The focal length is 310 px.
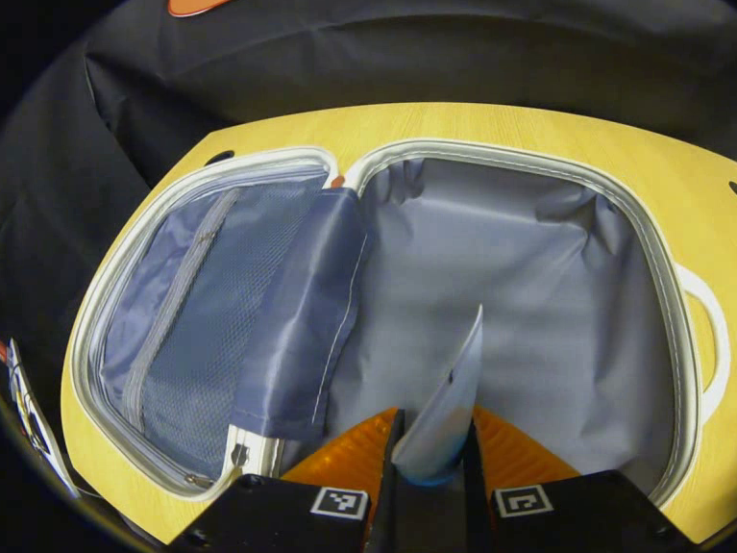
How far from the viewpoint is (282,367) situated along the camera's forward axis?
0.135 m

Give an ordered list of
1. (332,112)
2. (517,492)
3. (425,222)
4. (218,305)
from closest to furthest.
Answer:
1. (517,492)
2. (218,305)
3. (425,222)
4. (332,112)

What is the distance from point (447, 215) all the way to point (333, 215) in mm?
105

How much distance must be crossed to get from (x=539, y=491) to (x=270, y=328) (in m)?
0.134

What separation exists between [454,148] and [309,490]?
0.236 m

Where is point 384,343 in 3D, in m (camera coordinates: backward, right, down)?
(-0.192, 0.009, 0.049)

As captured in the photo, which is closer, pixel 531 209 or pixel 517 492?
pixel 517 492

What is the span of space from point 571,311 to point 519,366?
0.199ft

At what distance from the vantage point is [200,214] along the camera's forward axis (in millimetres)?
250

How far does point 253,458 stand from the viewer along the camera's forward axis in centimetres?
11.0

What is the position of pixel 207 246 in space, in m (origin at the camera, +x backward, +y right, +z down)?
(-0.225, -0.133, -0.027)

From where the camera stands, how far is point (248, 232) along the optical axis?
8.88 inches

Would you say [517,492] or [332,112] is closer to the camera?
[517,492]

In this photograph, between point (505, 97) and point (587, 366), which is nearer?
point (587, 366)

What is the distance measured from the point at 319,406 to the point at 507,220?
0.680ft

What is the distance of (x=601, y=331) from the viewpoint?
15.7 cm

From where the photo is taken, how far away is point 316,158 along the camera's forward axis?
234mm

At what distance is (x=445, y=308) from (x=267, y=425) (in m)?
0.138

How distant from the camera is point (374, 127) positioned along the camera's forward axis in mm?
384

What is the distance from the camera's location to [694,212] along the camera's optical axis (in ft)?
0.639

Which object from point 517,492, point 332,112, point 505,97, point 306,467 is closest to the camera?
point 517,492

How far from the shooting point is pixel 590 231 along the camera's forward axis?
0.637ft

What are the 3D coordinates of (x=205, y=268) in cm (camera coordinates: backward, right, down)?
(-21.6, -12.9, -0.7)
